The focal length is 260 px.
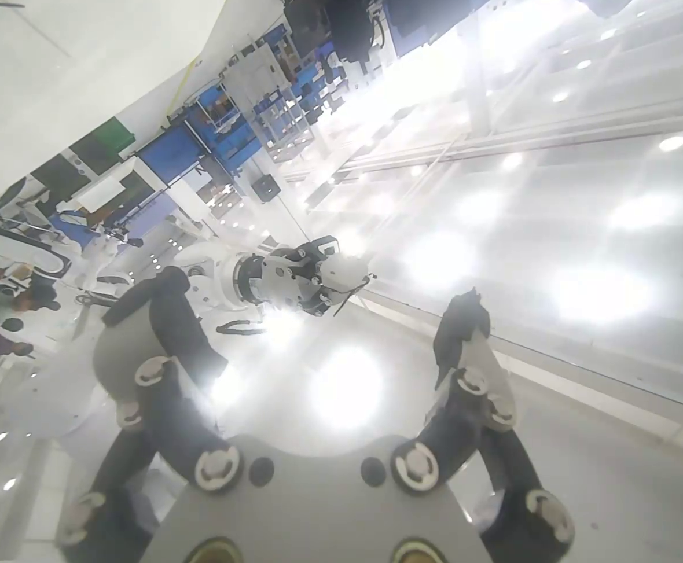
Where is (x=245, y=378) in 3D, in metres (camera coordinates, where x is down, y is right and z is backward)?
(1.686, -1.692, -4.316)

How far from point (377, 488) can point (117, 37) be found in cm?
50.0

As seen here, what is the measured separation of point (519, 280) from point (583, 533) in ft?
6.493

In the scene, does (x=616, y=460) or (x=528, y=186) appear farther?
(x=528, y=186)

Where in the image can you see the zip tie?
(343, 306)

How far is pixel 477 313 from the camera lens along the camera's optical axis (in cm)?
11.0

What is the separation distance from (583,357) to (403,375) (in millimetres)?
1535

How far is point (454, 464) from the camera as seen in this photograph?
0.220ft

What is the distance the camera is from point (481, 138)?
4.528 m

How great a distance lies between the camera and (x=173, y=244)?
236.88 inches

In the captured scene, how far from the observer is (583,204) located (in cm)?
306.0

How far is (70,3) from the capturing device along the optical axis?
0.214 m

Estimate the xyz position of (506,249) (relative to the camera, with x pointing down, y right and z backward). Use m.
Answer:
(-0.372, 1.896, -3.168)

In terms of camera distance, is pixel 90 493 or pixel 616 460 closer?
pixel 90 493

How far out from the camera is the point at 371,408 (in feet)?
9.340

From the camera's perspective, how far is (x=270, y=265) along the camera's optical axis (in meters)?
0.306

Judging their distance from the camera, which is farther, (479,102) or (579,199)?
(479,102)

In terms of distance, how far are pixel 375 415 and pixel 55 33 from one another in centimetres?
310.0
